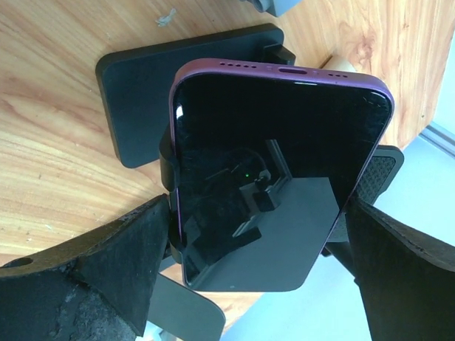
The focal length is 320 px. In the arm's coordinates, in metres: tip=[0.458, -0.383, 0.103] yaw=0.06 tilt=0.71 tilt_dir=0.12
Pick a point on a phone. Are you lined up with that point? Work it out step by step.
Phone: pixel (277, 126)
Going straight down, the gripper lands at: (257, 204)
Error right in the image ≈ 0.003 m
Error up in the image ≈ 0.050 m
Image right, in the arm's axes = (cos(yaw), sin(yaw)) = (cos(0.06), sin(0.06)) = (0.998, 0.060)
Image up, in the arm's axes = (-sin(yaw), cos(yaw)) = (-0.060, 0.998)
Move = error right × image right + error up × image up = 0.003 × (0.998, 0.060) + 0.050 × (-0.060, 0.998) = (0.000, 0.050) m
New position = tip + move = (0.458, -0.383) + (0.000, 0.050) = (0.458, -0.333) m
Distance to move = √(0.000² + 0.050²) = 0.050 m
Lined up (within 0.02 m)? 0.050 ≥ 0.02, so no
